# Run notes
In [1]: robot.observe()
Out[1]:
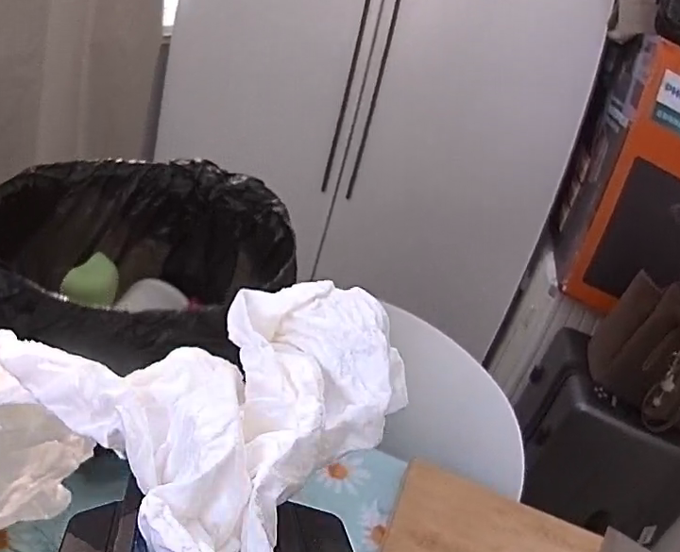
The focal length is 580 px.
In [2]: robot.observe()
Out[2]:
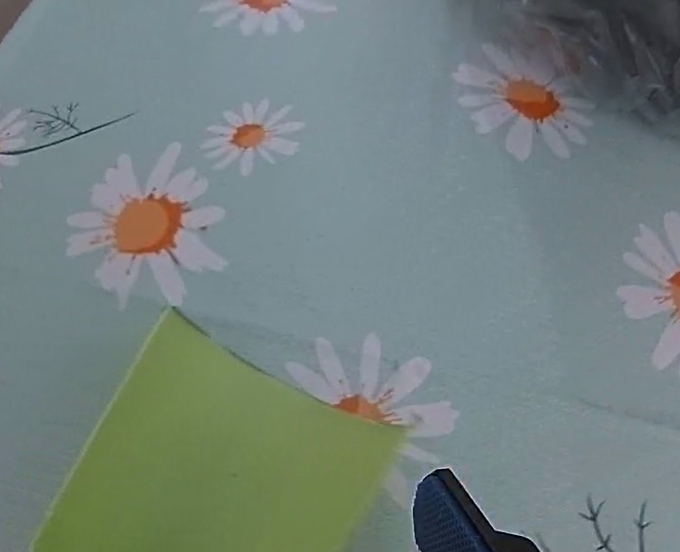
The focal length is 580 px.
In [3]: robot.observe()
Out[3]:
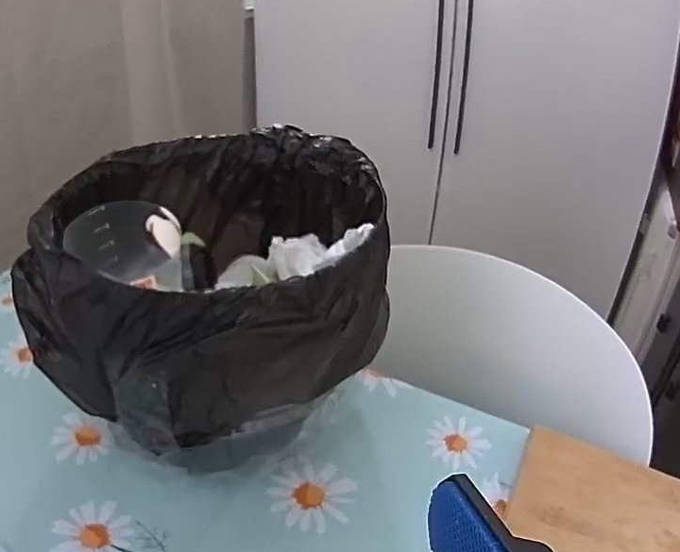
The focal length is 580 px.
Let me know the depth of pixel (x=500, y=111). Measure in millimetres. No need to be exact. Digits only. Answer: 1249
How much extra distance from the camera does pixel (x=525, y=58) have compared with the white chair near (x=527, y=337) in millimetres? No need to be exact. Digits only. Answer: 618
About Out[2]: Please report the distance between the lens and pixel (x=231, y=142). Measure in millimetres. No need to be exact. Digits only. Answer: 218
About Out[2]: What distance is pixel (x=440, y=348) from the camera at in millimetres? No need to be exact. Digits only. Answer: 179
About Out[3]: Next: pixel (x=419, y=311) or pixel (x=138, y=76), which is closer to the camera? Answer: pixel (x=419, y=311)
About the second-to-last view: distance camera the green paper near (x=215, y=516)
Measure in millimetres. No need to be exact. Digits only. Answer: 158
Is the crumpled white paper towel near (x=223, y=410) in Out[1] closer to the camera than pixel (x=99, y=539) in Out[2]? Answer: yes
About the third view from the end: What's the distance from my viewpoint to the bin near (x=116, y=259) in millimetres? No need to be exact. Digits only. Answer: 510
